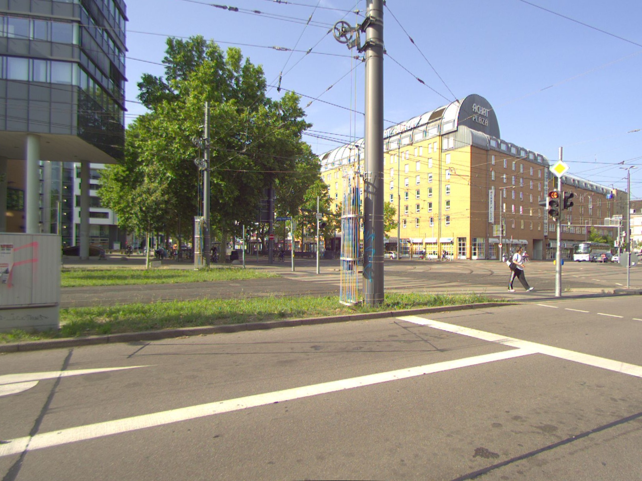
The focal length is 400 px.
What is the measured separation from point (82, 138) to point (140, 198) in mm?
10459

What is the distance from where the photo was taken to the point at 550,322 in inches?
287

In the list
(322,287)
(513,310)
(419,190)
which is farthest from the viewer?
(419,190)

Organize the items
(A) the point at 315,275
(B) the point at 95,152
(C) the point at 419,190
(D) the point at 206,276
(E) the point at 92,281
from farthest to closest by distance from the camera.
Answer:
(C) the point at 419,190
(B) the point at 95,152
(A) the point at 315,275
(D) the point at 206,276
(E) the point at 92,281

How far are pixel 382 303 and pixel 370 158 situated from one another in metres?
3.25

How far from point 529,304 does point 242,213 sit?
3361 centimetres

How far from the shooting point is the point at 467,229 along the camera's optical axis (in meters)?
67.7

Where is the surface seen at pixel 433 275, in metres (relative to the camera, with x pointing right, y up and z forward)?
(6.17, -1.85, 21.30)

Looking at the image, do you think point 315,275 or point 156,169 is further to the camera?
point 156,169

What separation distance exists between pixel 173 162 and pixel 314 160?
3641 cm

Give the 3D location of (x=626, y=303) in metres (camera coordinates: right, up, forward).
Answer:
(7.89, -1.57, 9.83)

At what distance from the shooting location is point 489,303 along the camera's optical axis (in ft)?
30.7

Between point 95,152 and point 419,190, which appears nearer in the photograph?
point 95,152

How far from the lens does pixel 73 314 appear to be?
7413 millimetres

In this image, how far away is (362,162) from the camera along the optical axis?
893 cm

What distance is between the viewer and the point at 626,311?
859 cm

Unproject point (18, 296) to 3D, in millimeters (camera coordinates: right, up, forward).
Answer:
(-4552, -819, 6180)

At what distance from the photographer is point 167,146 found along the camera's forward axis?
32.8 meters

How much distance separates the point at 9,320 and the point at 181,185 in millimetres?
35921

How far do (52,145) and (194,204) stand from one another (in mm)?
12925

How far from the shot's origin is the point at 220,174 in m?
35.8

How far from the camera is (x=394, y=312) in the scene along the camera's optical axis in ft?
26.3

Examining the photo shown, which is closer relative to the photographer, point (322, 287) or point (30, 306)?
point (30, 306)
